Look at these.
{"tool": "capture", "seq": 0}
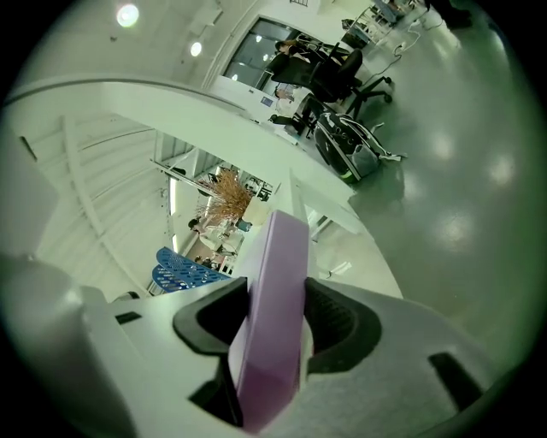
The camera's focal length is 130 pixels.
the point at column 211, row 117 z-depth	55.7 centimetres
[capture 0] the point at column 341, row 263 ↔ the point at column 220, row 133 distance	124.5 centimetres
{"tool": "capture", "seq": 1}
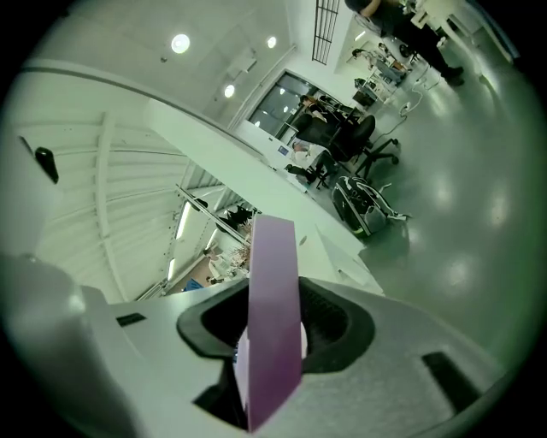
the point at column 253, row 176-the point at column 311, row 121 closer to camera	The point at column 253, row 176
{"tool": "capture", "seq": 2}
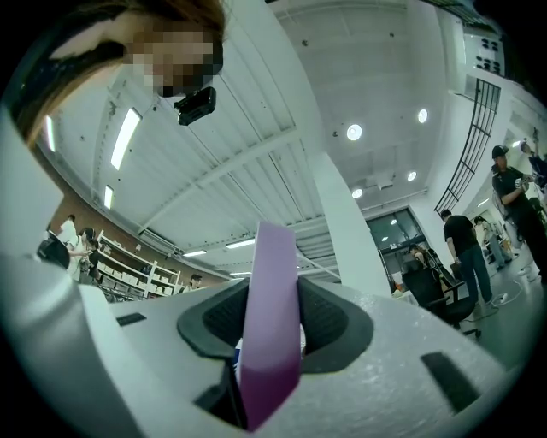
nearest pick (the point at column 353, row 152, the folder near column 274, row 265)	The folder near column 274, row 265
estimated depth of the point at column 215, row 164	182.7 centimetres
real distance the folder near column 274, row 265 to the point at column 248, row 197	234.6 centimetres
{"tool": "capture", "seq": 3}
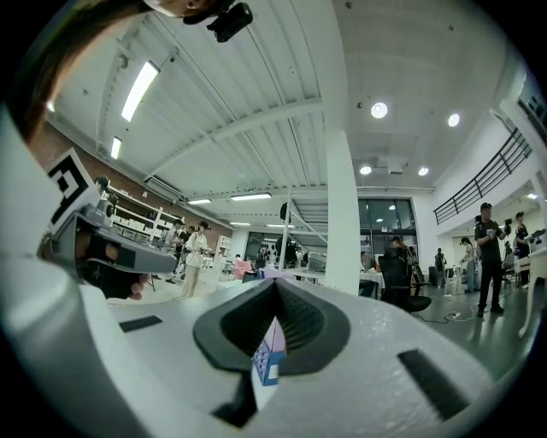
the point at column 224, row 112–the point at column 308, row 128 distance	125.8 centimetres
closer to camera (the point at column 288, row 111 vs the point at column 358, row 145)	The point at column 288, row 111
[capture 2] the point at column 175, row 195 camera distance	229.0 centimetres
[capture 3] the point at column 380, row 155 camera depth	450.9 centimetres
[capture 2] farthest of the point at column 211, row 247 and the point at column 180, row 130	The point at column 211, row 247
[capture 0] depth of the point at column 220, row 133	61.2 centimetres
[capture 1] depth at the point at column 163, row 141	142.8 centimetres
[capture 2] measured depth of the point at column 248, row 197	236.2 centimetres
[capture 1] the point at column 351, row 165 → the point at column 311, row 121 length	112.4 centimetres
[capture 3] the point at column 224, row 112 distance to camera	153.1 centimetres
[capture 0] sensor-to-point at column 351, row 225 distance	81.5 centimetres
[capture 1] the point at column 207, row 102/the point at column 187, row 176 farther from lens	The point at column 207, row 102
